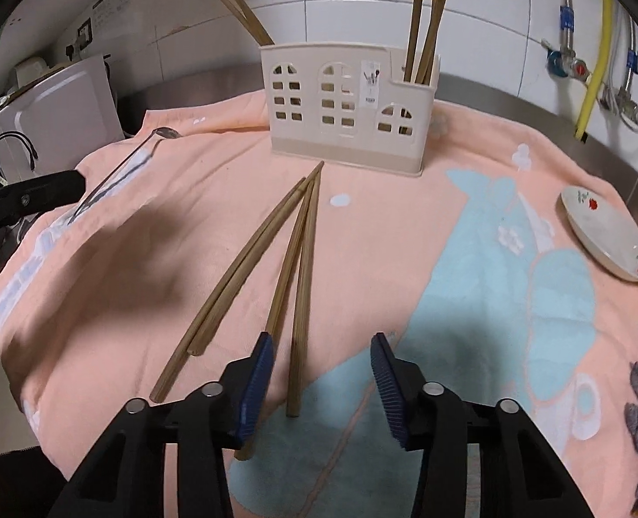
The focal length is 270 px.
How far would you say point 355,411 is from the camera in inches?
4.71

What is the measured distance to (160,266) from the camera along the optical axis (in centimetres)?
19.1

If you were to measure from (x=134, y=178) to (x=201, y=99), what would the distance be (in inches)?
8.05

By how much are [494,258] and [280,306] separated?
6.98 inches

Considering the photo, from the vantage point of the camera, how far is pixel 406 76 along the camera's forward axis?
202 mm

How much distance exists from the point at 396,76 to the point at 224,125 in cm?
29.1

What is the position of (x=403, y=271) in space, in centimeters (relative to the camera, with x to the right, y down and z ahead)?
(6.0, 0.9, 18.4)

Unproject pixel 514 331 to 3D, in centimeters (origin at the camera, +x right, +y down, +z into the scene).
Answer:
(13.4, 4.8, 14.2)

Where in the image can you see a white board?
(60,111)

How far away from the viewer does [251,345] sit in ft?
0.479

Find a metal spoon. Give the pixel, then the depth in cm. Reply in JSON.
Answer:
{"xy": [166, 132], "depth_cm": 36.1}

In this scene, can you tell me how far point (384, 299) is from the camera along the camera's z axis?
16.8 centimetres

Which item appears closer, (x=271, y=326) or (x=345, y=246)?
(x=271, y=326)

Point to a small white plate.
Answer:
(603,237)

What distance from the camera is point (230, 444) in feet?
0.196

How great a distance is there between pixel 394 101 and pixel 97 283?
0.328 metres

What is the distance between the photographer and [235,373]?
0.086 m

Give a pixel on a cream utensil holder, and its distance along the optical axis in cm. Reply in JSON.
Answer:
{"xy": [349, 107], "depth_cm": 24.5}

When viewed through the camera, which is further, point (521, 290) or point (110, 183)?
point (110, 183)

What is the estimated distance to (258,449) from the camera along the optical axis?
105 mm

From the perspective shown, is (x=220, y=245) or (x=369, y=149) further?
(x=369, y=149)
